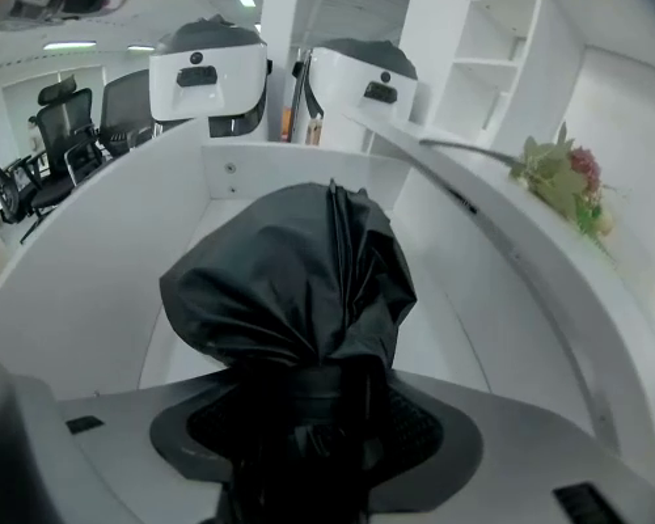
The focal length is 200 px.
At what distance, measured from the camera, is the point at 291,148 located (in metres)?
0.226

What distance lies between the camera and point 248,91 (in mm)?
645

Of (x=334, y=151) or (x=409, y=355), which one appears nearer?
(x=409, y=355)

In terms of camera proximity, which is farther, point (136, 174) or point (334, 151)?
point (334, 151)

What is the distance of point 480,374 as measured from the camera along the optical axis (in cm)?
14.3

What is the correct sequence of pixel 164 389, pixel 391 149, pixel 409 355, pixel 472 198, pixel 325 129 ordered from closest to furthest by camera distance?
pixel 164 389 → pixel 472 198 → pixel 409 355 → pixel 391 149 → pixel 325 129

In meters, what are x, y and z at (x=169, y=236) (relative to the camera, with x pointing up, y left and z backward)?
(0.026, 0.150, -0.156)

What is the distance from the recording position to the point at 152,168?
0.117 metres

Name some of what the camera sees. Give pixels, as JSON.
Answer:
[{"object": "bunched black fabric", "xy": [295, 279]}]

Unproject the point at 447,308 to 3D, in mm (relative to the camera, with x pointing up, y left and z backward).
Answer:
(-48, -126, -189)

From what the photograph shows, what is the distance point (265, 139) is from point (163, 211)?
938 millimetres

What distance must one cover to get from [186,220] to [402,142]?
0.232 metres

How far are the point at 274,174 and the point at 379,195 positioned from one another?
155mm

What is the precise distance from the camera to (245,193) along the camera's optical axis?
251mm

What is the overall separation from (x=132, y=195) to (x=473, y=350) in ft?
1.032

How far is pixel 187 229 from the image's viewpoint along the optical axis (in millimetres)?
191

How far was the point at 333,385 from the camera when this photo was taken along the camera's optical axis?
83 millimetres

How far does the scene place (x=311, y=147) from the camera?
0.233 meters
